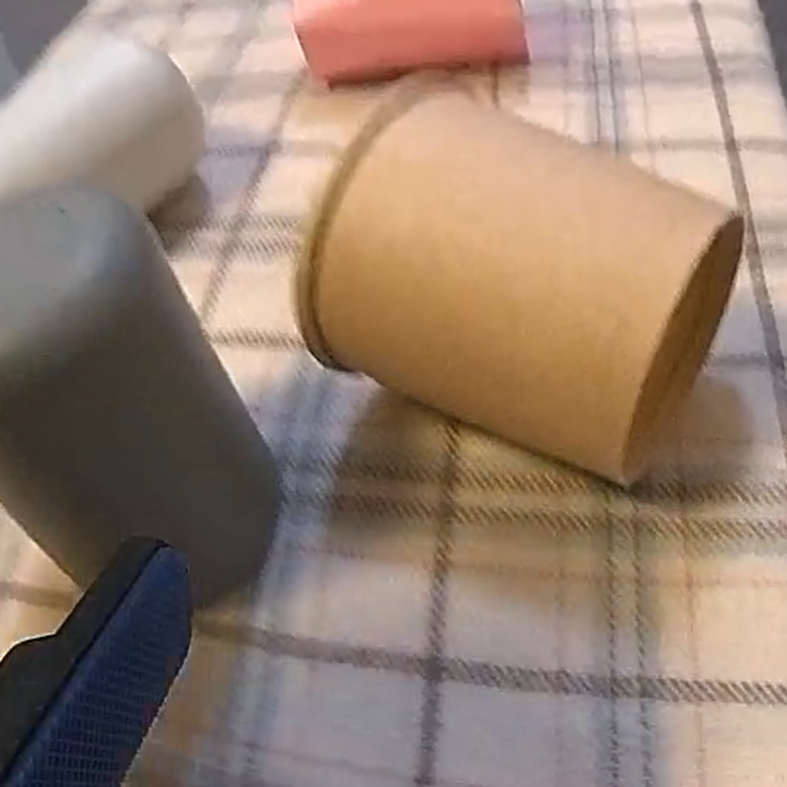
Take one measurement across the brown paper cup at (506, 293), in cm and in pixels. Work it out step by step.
Actual size ≈ 7.4 cm
Opposite edges: (454, 418), (571, 141)
Size in pixels = √((571 − 454)² + (418 − 141)²) = 301 px
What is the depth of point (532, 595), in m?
0.218
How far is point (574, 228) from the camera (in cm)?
19.9
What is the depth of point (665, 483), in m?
0.236
